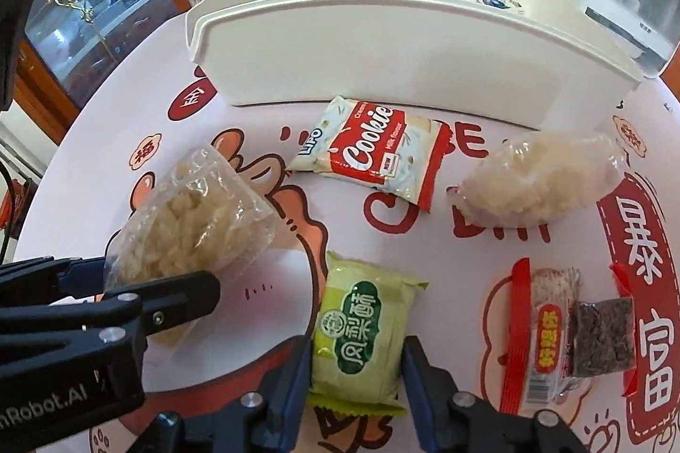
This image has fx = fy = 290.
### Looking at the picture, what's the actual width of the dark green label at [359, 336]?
0.5 inches

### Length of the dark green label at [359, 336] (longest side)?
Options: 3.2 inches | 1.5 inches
1.5 inches

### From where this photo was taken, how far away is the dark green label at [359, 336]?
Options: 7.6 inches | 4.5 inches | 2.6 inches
4.5 inches

